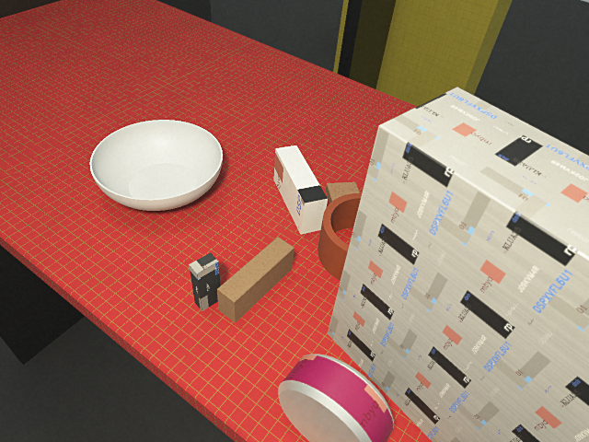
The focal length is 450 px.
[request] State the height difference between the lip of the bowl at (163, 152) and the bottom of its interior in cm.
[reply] 4.3
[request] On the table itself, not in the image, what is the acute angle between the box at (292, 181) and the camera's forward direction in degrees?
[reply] 24
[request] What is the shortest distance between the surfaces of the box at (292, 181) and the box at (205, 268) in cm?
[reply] 12.0
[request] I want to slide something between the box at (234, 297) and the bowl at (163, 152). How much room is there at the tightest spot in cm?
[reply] 10.5
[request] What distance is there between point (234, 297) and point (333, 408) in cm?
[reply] 14.5
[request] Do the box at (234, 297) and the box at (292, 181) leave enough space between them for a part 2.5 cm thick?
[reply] Yes
